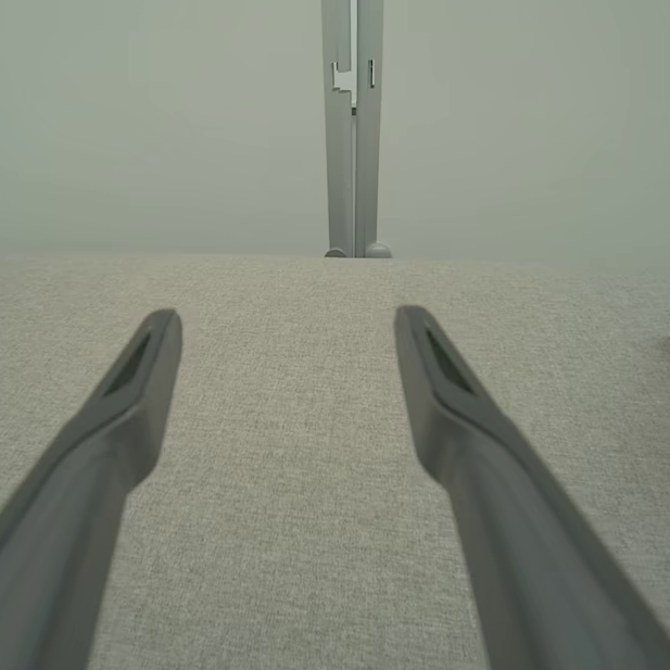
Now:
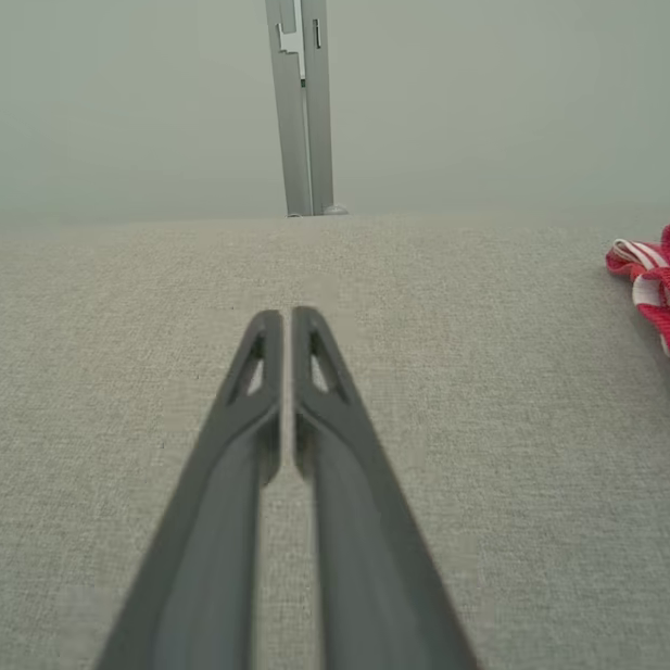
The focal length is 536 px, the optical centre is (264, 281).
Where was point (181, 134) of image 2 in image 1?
[229, 163]
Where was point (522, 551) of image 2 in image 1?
hidden
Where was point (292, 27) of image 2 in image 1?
[347, 65]
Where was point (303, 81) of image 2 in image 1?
[354, 110]
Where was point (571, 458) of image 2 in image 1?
[641, 551]
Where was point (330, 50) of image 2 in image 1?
[384, 92]
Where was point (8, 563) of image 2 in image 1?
hidden
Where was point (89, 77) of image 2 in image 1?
[143, 104]
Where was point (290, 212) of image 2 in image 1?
[332, 246]
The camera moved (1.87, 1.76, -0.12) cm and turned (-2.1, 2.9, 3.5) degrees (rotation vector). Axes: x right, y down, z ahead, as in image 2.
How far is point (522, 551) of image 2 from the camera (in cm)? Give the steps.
Match in image 1: hidden, so can't triangulate
Depth ≈ 20.1 cm
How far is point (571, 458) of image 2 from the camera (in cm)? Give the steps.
Match in image 1: (641, 551)
Lens distortion: too large to triangulate
Depth ≈ 23.0 cm
